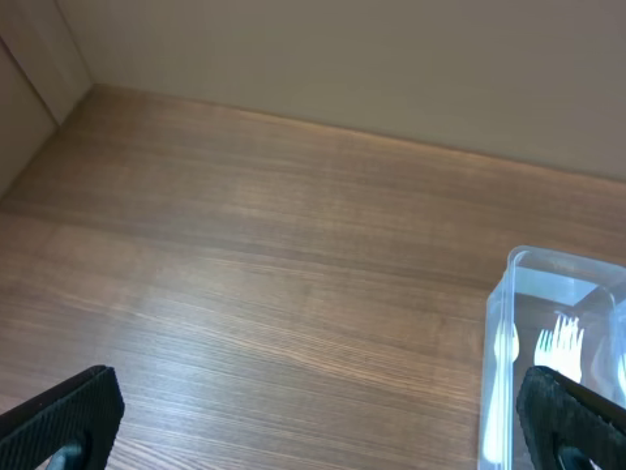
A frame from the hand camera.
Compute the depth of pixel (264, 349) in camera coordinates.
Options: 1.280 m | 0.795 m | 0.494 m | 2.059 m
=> 0.494 m
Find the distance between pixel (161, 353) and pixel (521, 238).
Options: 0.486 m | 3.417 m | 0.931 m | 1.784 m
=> 0.486 m
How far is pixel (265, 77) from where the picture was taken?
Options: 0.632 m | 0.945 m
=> 0.632 m
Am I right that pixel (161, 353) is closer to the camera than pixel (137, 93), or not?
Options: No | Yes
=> Yes
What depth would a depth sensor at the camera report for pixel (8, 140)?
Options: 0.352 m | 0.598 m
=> 0.598 m
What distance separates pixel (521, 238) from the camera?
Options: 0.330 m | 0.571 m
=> 0.571 m
